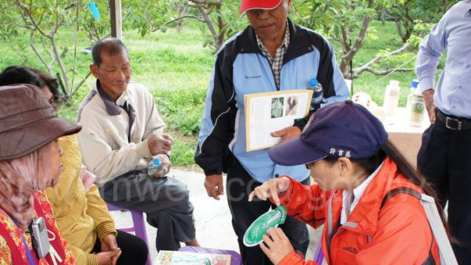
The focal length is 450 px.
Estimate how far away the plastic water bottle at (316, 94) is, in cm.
247.1
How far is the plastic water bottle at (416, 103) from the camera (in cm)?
355.9
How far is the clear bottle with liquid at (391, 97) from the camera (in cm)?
370.9
